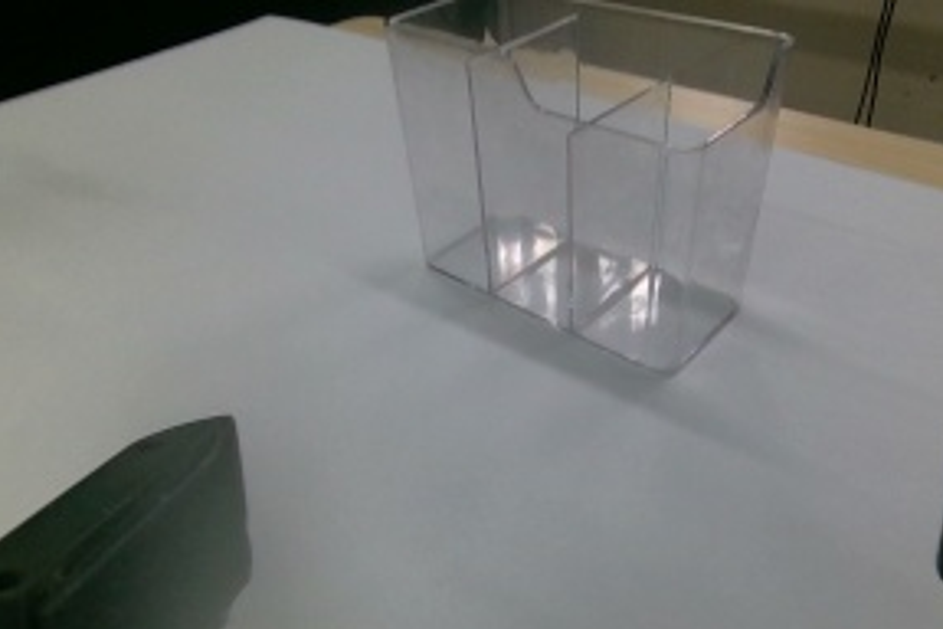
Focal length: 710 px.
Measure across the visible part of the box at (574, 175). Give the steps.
Real size ≈ 13.1 cm
Endpoints: (408, 146), (756, 208)
Size in pixels = √((756 - 408)² + (208 - 146)²) = 353 px
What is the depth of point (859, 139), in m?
0.43
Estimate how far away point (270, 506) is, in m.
0.22
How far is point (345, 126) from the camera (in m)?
0.43
